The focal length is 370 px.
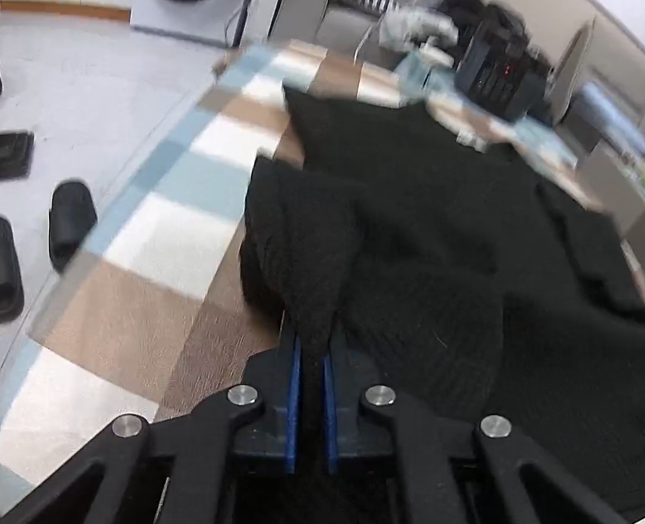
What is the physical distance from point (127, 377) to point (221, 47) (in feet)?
6.19

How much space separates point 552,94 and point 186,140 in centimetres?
281.4

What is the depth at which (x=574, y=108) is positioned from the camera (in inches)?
78.20

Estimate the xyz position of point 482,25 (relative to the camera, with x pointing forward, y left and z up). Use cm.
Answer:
(88.6, -49.5, 69.8)

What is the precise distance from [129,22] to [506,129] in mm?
1989

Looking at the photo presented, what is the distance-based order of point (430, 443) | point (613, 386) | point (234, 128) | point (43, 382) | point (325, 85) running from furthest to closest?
point (325, 85), point (234, 128), point (613, 386), point (43, 382), point (430, 443)

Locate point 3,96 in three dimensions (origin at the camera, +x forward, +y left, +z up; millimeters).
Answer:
(881, 1165, 567)

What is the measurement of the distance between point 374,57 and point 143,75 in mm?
962

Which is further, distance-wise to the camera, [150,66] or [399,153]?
[150,66]

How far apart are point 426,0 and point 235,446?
93.13 inches

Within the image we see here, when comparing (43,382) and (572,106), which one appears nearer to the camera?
(43,382)

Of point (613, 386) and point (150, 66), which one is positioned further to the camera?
point (150, 66)

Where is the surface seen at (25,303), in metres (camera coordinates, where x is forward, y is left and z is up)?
(0.558, 0.577, -0.098)

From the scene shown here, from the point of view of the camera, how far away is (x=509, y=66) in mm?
849

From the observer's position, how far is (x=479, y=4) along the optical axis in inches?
63.65

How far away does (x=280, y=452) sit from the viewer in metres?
0.07

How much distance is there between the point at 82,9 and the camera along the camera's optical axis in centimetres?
142.9

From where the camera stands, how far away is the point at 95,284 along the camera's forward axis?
0.579ft

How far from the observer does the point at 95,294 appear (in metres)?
0.17

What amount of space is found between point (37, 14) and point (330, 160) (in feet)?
8.10

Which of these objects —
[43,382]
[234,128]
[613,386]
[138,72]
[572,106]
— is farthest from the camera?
[572,106]

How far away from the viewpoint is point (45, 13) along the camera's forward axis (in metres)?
1.40

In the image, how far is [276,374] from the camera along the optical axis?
9.0 centimetres
